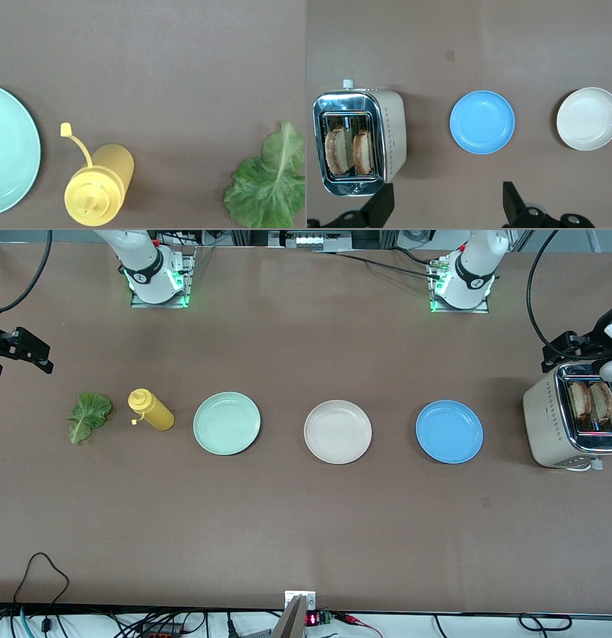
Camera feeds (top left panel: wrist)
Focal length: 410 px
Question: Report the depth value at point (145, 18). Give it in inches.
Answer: 22.7 inches

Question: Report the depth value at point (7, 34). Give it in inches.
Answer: 23.2 inches

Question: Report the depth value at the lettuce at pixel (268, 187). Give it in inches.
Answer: 22.6 inches

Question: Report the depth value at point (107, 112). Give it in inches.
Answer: 23.4 inches

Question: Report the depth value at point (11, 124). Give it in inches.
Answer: 23.3 inches

